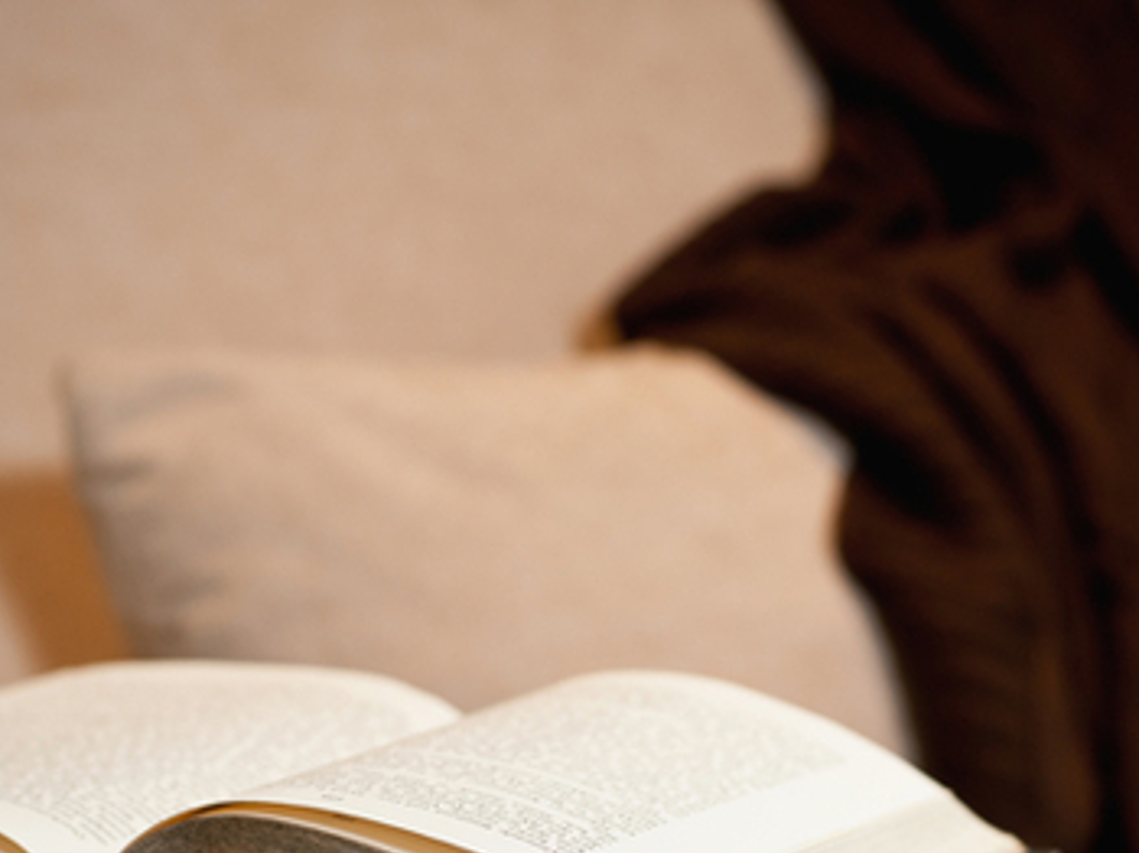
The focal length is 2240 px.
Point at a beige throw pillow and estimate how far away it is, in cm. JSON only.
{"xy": [480, 571], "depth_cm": 69.7}
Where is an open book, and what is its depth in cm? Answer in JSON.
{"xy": [366, 831], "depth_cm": 40.9}
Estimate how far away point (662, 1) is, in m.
0.961
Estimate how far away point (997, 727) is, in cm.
78.1
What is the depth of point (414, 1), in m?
0.874
